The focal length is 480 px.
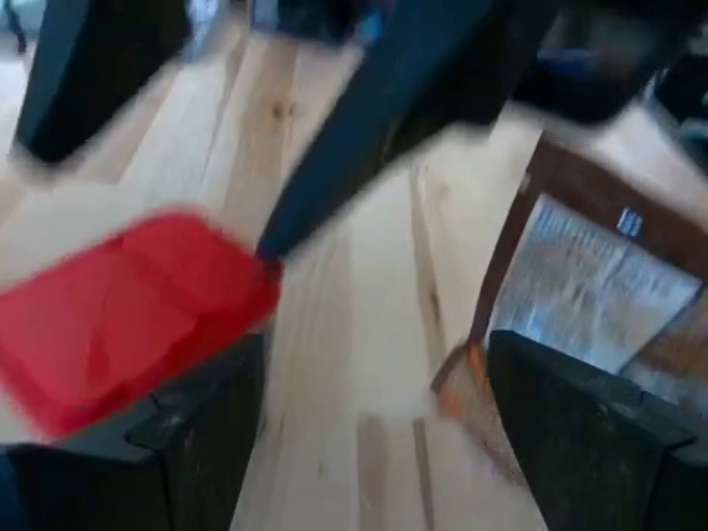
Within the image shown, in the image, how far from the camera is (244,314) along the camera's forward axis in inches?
4.47

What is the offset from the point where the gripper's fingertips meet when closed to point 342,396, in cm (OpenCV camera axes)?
(-0.9, 3.3, 8.3)

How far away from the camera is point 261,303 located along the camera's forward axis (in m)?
0.12

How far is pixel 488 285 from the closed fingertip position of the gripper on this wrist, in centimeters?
5.6

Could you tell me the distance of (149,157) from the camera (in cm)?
28.2

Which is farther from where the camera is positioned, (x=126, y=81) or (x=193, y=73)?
(x=193, y=73)

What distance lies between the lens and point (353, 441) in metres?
0.18

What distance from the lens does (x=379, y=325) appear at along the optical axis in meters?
0.22

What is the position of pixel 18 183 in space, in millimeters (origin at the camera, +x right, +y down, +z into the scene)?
(-181, -44, 247)

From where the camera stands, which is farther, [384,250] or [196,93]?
[196,93]

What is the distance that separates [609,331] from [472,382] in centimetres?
5.6

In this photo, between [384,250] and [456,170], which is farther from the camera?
[456,170]

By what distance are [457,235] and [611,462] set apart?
219mm

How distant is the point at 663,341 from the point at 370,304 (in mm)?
131

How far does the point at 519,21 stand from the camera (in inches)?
3.99

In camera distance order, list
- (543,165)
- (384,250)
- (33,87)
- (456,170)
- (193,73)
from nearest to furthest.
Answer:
(33,87), (543,165), (384,250), (456,170), (193,73)

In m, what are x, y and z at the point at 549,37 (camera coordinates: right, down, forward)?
(0.049, -0.057, 0.123)

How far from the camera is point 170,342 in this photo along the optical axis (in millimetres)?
103

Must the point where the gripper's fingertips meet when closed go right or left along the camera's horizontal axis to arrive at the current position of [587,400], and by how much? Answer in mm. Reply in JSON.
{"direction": "right", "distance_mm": 31}

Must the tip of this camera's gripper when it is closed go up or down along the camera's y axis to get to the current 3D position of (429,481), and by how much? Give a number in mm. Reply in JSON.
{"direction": "down", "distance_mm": 59}

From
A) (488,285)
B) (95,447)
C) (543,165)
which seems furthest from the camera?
(488,285)

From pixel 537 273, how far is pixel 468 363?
0.155 ft

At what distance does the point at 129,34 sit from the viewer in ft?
0.38

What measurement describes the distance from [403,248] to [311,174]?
0.566 ft

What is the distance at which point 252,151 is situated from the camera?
30.4cm

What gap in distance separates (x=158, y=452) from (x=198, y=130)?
0.943ft

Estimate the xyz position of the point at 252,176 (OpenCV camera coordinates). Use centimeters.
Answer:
(-6.1, -5.4, 28.5)
